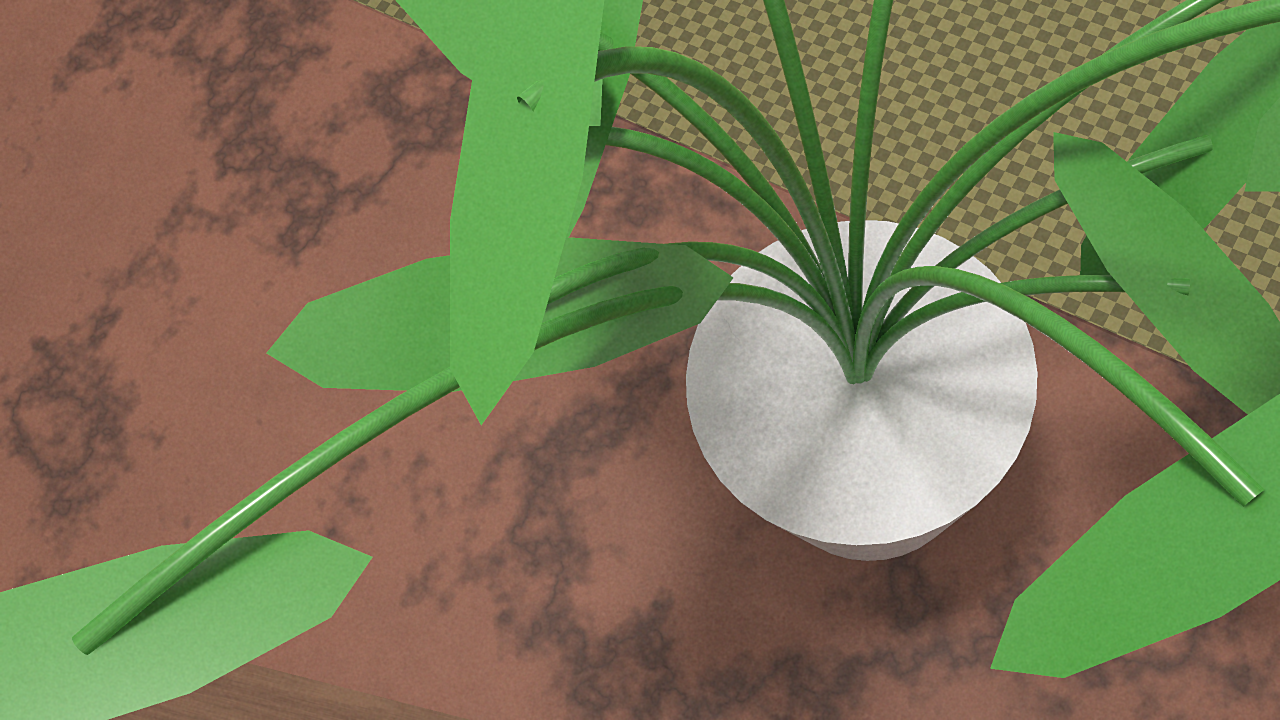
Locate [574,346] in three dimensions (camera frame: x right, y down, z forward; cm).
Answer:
(-1.3, -0.3, 24.6)

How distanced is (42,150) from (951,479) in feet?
1.532

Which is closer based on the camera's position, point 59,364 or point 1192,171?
point 1192,171

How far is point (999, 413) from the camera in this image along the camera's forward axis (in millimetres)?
365

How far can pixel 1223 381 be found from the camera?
27.8cm

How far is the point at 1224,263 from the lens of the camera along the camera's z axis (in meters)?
0.285

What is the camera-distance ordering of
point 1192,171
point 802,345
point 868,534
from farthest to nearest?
1. point 802,345
2. point 868,534
3. point 1192,171

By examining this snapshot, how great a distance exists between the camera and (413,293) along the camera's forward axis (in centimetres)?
23.9

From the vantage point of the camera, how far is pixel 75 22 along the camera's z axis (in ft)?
2.054

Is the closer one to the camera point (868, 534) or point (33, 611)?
point (33, 611)

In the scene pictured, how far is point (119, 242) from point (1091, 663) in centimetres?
50.2

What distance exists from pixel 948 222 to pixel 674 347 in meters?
0.785

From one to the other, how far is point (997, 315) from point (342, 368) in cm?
21.6

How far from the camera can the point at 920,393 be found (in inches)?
14.63

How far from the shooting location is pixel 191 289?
0.553 m

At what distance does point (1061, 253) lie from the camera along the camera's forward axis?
1181mm

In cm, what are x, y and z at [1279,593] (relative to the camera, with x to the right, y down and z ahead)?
(21.5, 7.9, 41.9)

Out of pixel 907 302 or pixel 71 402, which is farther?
pixel 71 402

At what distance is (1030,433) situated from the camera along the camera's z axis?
45.6 cm

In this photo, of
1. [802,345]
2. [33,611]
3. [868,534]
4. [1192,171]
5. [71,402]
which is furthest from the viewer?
[71,402]

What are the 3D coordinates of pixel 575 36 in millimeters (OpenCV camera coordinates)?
(-9, -45, 174)

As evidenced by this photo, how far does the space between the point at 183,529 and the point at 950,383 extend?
319 millimetres

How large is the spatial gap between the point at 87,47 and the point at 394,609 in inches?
13.31
